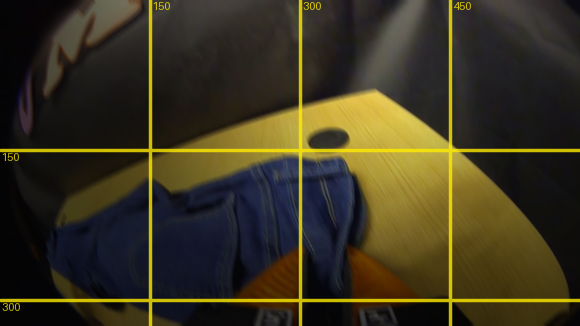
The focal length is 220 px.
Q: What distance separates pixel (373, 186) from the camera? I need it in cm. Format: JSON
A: {"estimate_cm": 18.2}
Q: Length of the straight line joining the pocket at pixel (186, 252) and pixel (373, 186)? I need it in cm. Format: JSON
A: {"estimate_cm": 18.3}
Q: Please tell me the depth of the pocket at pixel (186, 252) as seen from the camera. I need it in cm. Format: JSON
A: {"estimate_cm": 15.3}
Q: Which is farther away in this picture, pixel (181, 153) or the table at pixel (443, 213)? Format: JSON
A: {"estimate": "pixel (181, 153)"}
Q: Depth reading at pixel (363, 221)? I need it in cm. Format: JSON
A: {"estimate_cm": 14.7}
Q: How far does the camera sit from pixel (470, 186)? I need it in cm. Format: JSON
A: {"estimate_cm": 14.1}
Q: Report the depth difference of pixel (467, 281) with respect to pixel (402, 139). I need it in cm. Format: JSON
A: {"estimate_cm": -14.8}
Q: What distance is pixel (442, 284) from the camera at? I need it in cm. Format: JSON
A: {"estimate_cm": 8.9}
